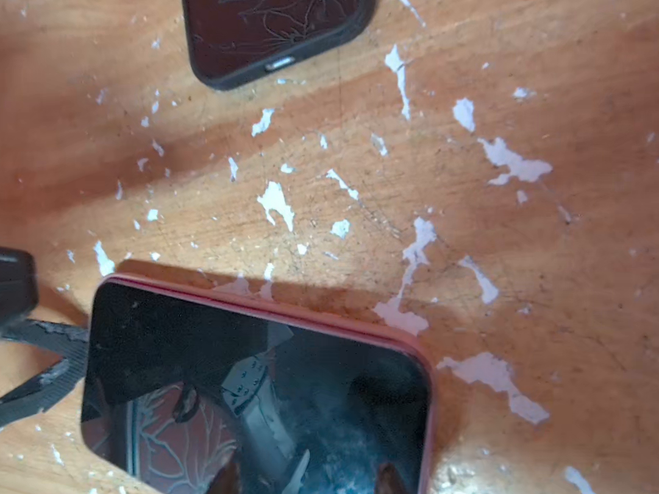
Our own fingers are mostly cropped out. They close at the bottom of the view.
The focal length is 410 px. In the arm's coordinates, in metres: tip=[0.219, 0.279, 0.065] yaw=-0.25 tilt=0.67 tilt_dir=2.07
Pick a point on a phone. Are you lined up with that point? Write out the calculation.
Phone: at (219, 378)
Going straight down, the gripper lands at: (362, 423)
Gap right in the picture ≈ -0.055 m
Gap up in the picture ≈ 0.007 m
Picture right, in the arm's axes = (cos(yaw), sin(yaw)) = (cos(-0.25), sin(-0.25)) = (0.969, -0.247)
Picture up, in the arm's axes = (-sin(yaw), cos(yaw)) = (0.247, 0.969)
Move = gap right × picture right + gap up × picture up = -0.055 × (0.969, -0.247) + 0.007 × (0.247, 0.969) = (-0.052, 0.020) m
Target = tip + move = (0.219, 0.279) + (-0.052, 0.020) = (0.167, 0.299) m
Distance to move = √((-0.052)² + 0.020²) = 0.056 m
Lined up (within 0.02 m)? 0.056 ≥ 0.02, so no
